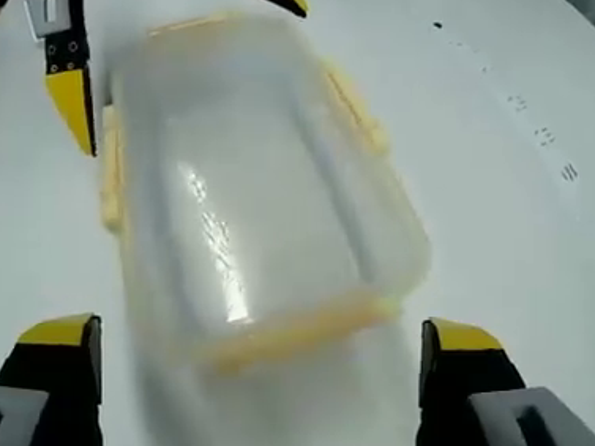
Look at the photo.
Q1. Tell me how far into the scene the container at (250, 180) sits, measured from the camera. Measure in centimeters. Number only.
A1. 20.7

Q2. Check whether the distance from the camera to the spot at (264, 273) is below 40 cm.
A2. yes

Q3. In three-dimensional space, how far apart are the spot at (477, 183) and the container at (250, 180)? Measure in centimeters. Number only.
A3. 16.4

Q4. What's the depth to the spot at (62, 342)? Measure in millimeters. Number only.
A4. 77

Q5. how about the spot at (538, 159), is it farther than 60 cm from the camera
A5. no

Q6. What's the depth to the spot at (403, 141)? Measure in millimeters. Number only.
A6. 230

